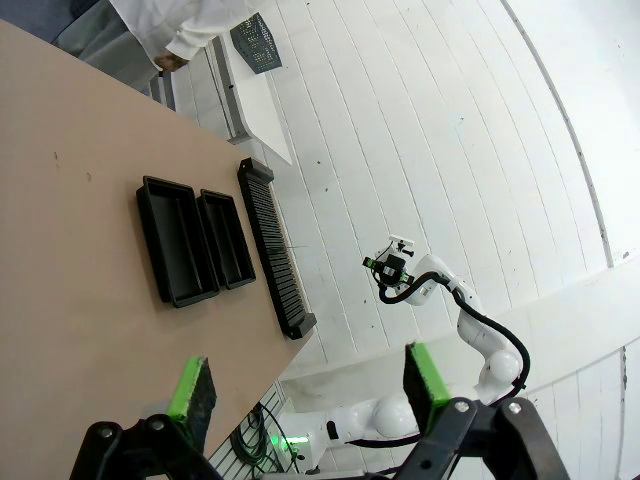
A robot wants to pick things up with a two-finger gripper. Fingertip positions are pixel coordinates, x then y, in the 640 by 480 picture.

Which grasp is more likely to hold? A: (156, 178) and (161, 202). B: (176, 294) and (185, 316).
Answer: A

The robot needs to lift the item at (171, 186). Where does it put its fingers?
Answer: [[187, 290], [194, 310]]

